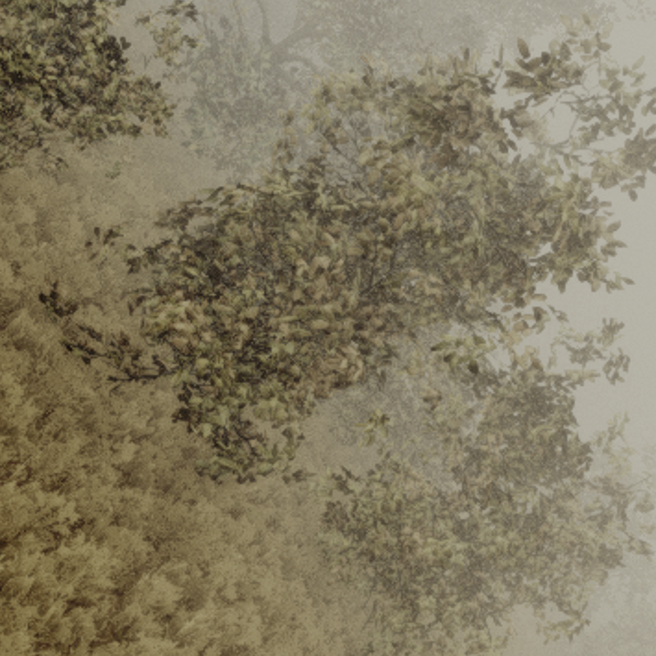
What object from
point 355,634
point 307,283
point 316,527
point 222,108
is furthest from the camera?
point 222,108

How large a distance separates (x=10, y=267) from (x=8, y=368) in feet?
5.41

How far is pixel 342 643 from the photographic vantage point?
9.07 metres

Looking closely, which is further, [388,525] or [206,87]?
[206,87]

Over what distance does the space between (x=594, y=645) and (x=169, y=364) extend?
18.2 m

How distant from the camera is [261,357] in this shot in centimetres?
614

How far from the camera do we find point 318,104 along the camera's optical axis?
7344mm

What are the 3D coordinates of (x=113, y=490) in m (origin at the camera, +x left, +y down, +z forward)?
(2.52, 1.96, 7.21)

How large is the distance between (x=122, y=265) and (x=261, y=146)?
23.6 feet

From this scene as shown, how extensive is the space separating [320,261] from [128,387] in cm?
390

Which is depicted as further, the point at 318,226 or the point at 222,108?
the point at 222,108

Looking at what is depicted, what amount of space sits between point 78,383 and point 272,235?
297 cm

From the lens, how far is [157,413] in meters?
9.32

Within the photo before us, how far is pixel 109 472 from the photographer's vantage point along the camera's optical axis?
24.3ft

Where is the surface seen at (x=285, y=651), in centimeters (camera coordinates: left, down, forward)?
(53, 421, 756)

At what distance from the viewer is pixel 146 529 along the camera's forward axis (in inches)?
296

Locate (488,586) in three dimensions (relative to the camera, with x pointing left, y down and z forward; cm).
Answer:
(-261, 419, 914)

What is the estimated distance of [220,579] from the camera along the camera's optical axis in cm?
739

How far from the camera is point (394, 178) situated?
18.6 ft

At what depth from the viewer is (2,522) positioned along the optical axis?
19.4 feet

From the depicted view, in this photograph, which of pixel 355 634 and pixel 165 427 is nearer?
pixel 165 427

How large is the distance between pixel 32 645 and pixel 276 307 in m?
4.12

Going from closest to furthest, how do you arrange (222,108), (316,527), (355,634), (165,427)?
(165,427) → (355,634) → (316,527) → (222,108)
